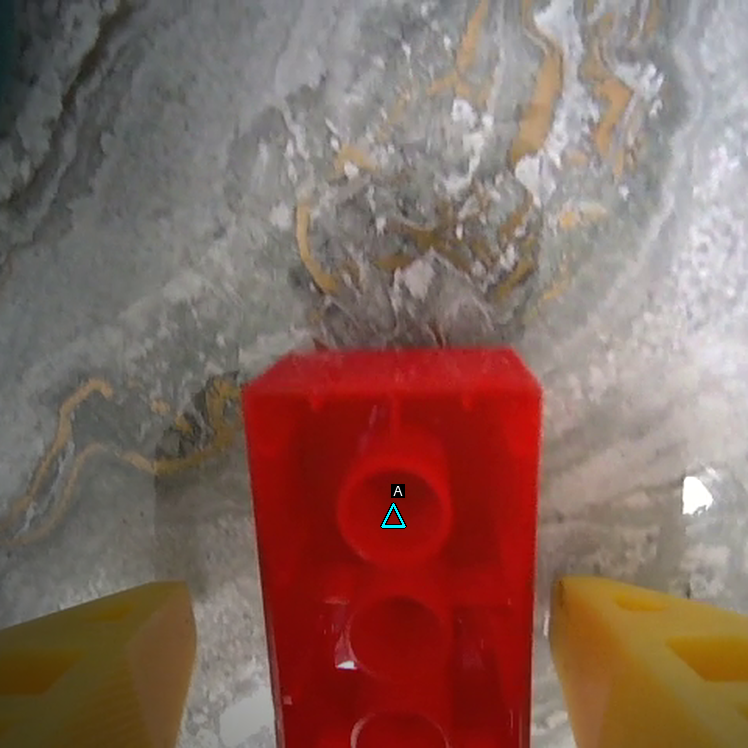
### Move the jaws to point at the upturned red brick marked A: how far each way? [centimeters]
Right by 0 cm, then up by 3 cm.

